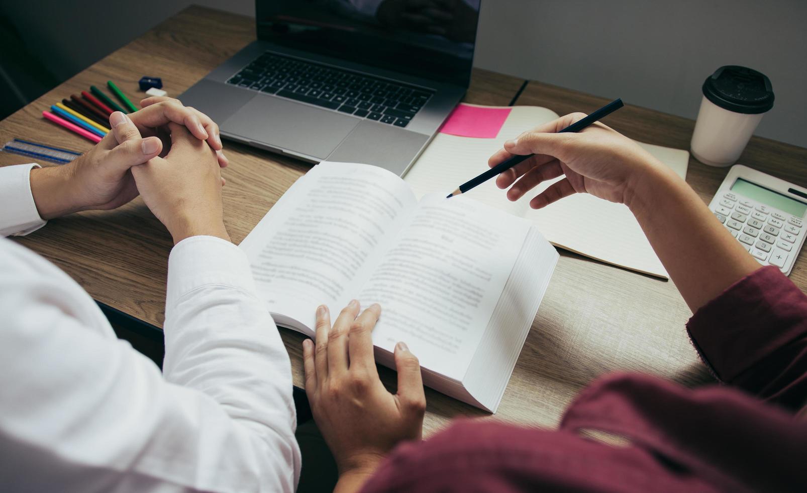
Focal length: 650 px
What's nearer the camera in this picture, the laptop keyboard at (333, 89) or the lined notebook page at (556, 217)? Tell me briefly.
Should be the lined notebook page.
How long would the black pencil at (520, 158) be if I held it up to a ruler (cm)? Tell me briefly.
It's about 18 cm long.
